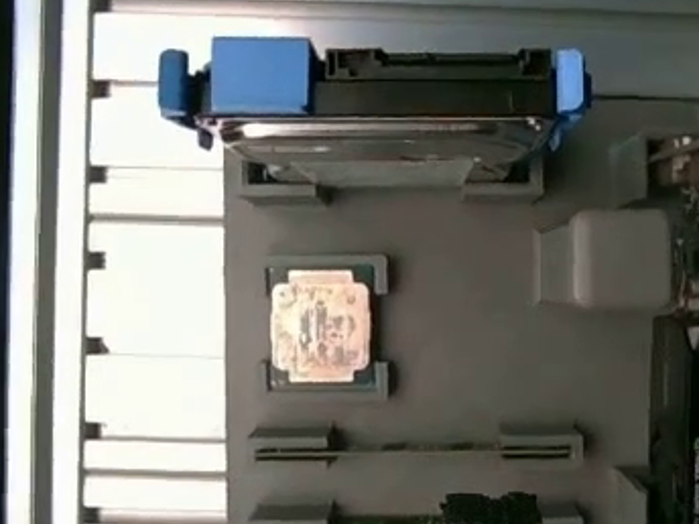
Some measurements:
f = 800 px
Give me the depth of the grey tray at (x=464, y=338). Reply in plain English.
It's about 0.360 metres away.
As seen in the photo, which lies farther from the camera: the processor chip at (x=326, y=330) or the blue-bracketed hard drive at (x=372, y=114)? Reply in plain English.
The processor chip is the more distant one.
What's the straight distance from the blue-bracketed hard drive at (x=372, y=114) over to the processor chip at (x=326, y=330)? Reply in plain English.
Best guess: 0.151 metres.
